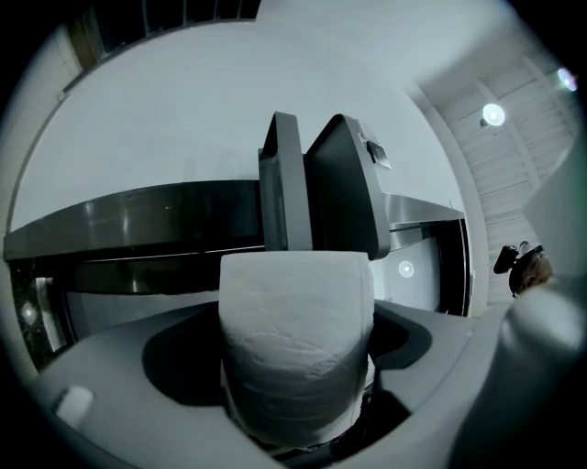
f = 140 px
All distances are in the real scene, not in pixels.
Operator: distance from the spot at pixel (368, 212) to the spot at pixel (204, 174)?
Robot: 23.8 cm
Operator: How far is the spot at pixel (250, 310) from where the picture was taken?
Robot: 6.4 cm
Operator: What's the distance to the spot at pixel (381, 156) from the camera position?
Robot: 37.0 cm
